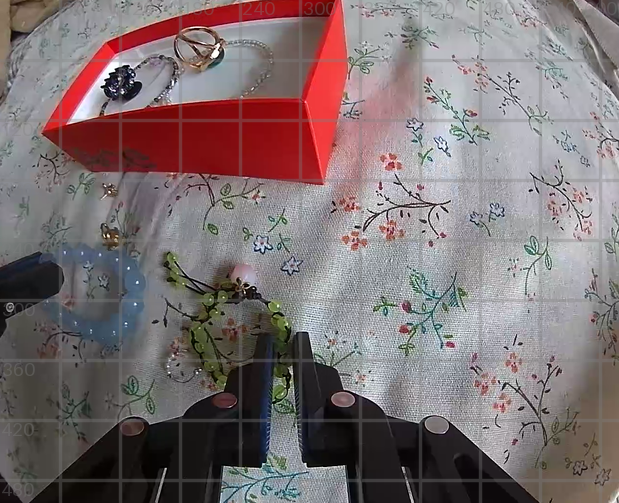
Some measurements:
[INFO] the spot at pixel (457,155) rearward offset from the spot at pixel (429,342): 2.6 cm
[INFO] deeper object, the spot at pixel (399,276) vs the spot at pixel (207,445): the spot at pixel (399,276)
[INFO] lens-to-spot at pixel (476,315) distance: 12.4 cm
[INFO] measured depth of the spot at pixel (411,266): 13.5 cm
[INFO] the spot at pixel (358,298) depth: 13.3 cm
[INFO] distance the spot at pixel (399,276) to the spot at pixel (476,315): 4.3 cm
